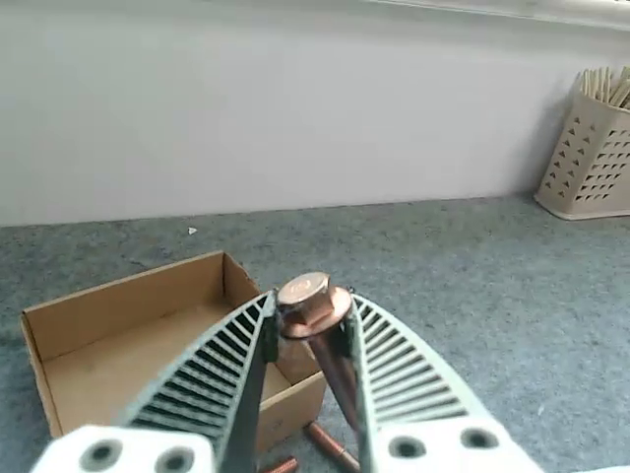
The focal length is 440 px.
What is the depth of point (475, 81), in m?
0.547
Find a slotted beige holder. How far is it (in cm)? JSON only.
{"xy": [595, 149], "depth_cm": 58.5}
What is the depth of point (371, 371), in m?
0.096
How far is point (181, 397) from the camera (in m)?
0.090
